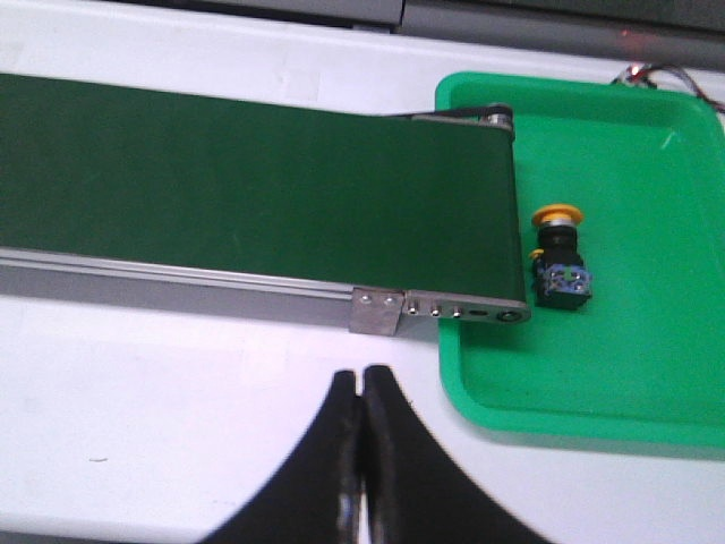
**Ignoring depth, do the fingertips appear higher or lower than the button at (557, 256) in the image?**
lower

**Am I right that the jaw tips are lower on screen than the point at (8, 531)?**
no

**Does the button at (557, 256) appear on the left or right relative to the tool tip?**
right

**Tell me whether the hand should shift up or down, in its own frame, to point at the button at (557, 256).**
down

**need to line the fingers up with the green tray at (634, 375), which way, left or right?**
right

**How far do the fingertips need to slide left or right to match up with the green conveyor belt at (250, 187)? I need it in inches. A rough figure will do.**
left by 3 in

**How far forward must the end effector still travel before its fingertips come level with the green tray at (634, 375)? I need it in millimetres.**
249 mm

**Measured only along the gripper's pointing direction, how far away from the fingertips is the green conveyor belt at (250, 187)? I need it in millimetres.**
272 mm

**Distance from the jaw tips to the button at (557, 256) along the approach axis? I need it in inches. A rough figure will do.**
11 in

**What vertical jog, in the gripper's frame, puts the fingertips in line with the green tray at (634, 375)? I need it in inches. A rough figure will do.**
down by 6 in

